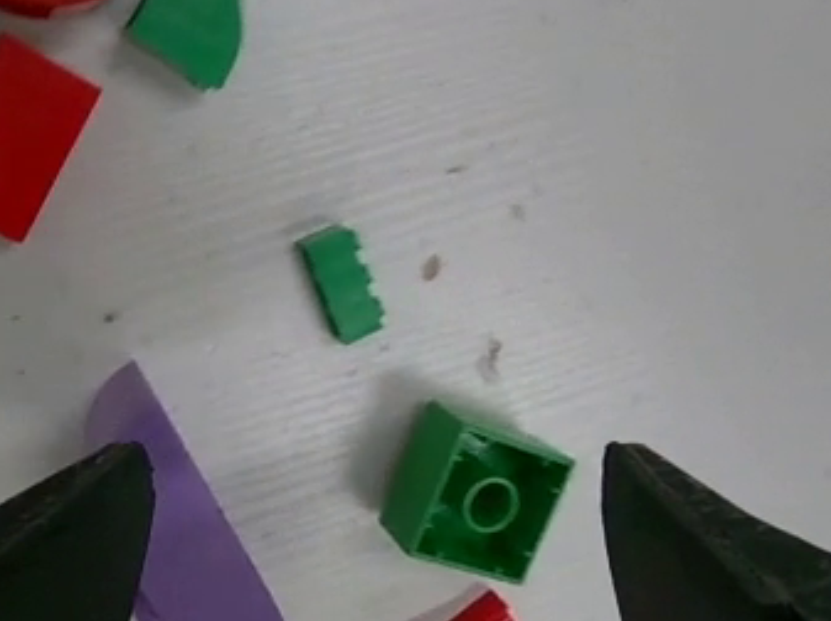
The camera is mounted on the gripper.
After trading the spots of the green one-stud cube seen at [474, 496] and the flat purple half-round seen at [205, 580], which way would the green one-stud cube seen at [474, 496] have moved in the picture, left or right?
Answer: left
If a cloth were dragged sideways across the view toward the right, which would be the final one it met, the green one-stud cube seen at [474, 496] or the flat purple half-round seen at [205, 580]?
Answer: the green one-stud cube
